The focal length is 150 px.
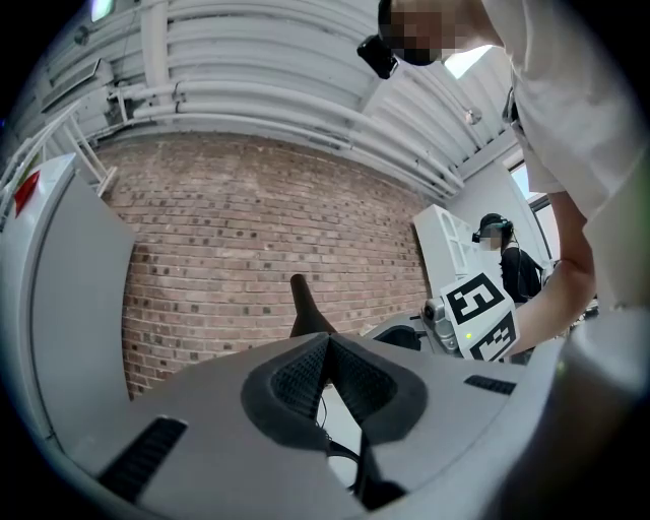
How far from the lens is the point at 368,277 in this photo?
1035 mm

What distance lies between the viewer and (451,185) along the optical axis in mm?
1790

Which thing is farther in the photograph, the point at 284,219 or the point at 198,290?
the point at 284,219

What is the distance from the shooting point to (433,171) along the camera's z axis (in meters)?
1.595

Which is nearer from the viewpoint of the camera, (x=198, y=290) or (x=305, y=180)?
(x=198, y=290)

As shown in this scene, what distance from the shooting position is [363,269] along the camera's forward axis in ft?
3.412

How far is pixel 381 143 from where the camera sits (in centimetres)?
127.3

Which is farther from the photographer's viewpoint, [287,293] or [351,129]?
[351,129]

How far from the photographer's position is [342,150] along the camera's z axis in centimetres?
133.8

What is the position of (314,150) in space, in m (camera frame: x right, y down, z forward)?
(-0.106, -1.014, 1.258)

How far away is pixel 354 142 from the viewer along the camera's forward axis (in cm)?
123.0

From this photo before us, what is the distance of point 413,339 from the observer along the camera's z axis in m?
0.172

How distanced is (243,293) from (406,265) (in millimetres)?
1252

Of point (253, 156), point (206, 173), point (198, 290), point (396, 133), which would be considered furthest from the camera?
point (396, 133)

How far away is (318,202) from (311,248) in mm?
371

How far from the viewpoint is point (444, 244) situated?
1097mm

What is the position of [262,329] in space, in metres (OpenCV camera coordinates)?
(-0.314, 0.351, 0.692)

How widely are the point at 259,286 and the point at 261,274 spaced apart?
6.5cm

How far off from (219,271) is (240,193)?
507 mm

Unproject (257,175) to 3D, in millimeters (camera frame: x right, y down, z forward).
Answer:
(-476, -586, 941)

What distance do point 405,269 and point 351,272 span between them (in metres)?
0.564

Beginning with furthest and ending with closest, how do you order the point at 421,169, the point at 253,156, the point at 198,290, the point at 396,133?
the point at 421,169, the point at 396,133, the point at 253,156, the point at 198,290

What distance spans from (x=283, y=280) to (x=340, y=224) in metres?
0.567
